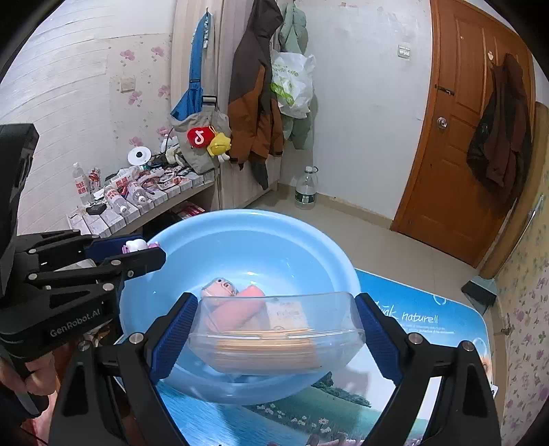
The printed tabletop @ column 429, row 319 lies at a distance from the spot at column 413, row 264 of about 1123 mm.
Along the camera's viewing axis, the printed tabletop @ column 429, row 319 is 266 mm out.
The scene depth at the spot at column 219, row 177 is 1085 mm.
The spot at column 185, row 161 is at a depth of 1021 mm.
Along the camera's viewing axis, the spot at column 436, row 214 is 1190 mm out.
In this image, the depth of the spot at column 413, row 264 is roughly 1174 mm.
Relative to the camera, the spot at column 414, row 162 sits at a depth of 1119 mm.
